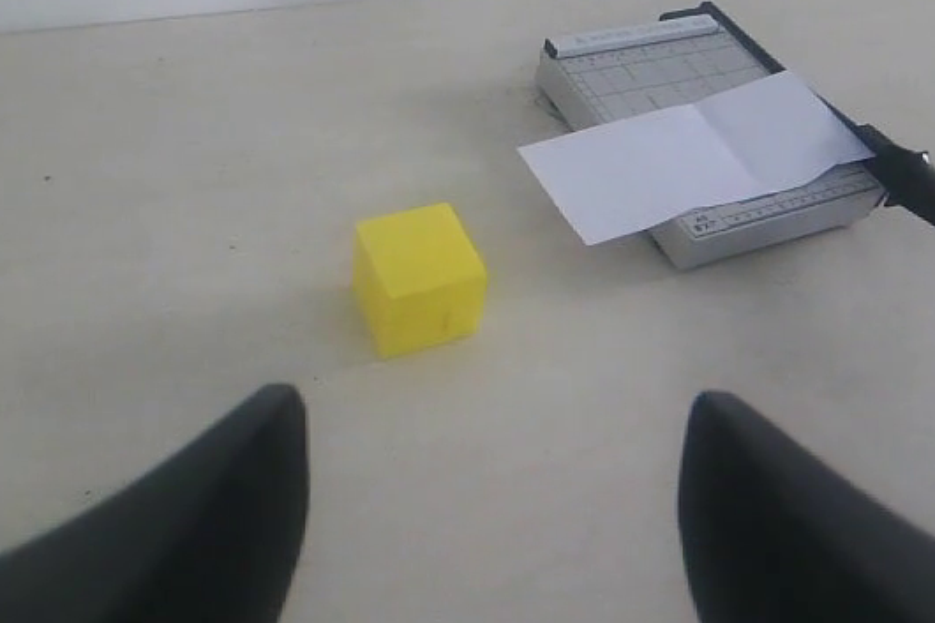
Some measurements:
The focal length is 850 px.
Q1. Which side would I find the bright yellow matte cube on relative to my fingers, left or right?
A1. I'm going with left.

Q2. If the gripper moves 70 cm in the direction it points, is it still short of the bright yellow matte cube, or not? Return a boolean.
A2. False

